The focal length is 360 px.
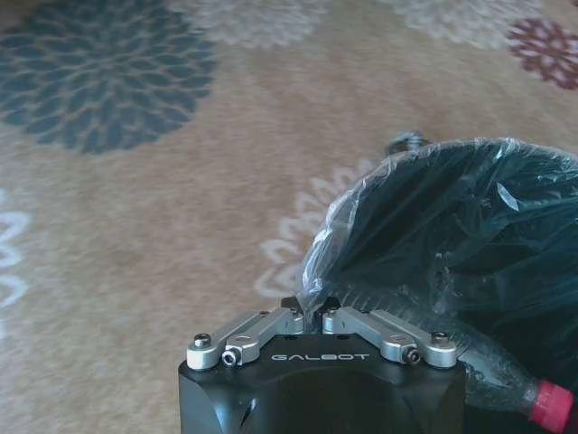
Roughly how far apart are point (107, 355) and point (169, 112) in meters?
0.383

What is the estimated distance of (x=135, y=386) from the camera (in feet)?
1.419

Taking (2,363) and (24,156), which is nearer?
(2,363)

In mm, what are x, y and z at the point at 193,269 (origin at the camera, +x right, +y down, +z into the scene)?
(-136, 67, 497)

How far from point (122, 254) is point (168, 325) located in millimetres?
120

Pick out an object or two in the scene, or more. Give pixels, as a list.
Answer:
- red cap (551, 406)

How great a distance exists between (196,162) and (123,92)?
0.185m

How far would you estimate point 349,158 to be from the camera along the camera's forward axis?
1.985 feet

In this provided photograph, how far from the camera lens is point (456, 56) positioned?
74.1 cm

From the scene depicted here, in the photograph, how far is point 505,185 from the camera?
0.229 m

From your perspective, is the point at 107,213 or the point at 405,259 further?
the point at 107,213

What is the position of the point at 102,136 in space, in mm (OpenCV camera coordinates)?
(-299, -137, 560)

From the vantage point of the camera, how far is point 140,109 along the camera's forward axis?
589mm

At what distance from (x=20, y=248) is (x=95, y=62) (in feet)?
1.123

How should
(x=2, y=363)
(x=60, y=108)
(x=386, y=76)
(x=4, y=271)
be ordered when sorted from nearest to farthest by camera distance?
1. (x=2, y=363)
2. (x=4, y=271)
3. (x=60, y=108)
4. (x=386, y=76)

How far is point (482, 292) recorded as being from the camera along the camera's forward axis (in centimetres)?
26.7

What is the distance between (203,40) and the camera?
66.7cm

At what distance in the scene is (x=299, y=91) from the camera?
2.125 ft
